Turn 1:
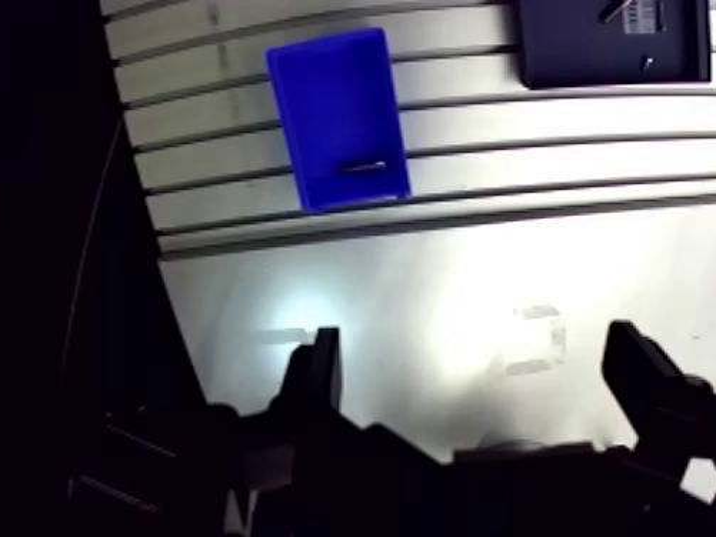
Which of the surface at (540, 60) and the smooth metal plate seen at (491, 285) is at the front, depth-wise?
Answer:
The surface at (540, 60).
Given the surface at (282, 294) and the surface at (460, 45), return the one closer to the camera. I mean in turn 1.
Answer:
The surface at (460, 45).
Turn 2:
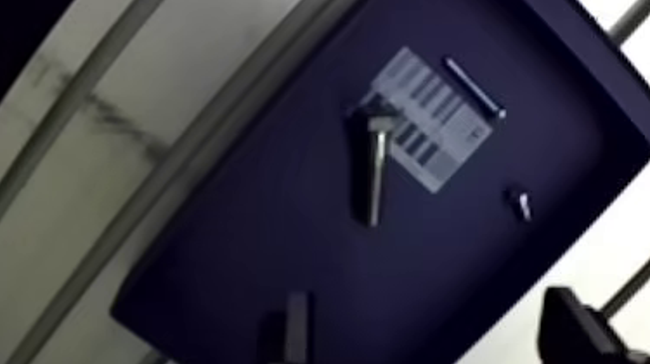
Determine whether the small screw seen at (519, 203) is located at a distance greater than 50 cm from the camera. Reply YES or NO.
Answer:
NO.
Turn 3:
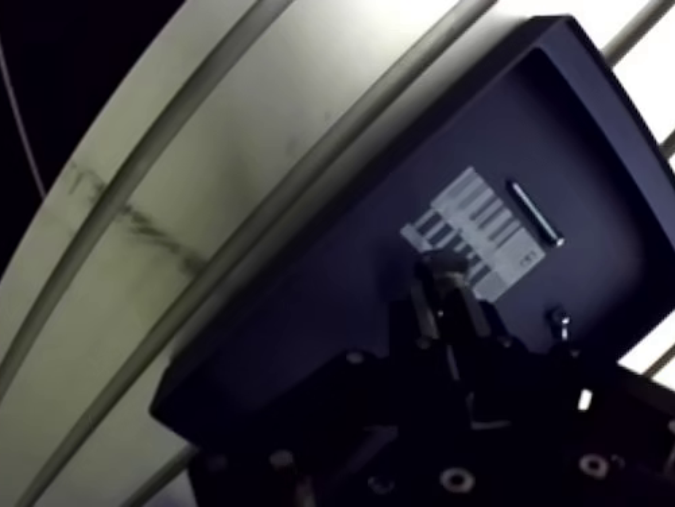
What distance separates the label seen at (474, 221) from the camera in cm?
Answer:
18.5 cm.
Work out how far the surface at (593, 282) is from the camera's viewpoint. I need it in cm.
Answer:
19.6 cm.
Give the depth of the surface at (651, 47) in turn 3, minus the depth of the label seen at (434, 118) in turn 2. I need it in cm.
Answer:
-9.4 cm.
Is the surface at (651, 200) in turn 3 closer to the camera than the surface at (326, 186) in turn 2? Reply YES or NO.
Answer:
YES.
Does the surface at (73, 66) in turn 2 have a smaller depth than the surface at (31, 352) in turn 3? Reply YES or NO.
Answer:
NO.
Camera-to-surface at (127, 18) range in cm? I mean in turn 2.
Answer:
25.3 cm.
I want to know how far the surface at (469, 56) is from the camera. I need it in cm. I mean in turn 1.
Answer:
50.3 cm.
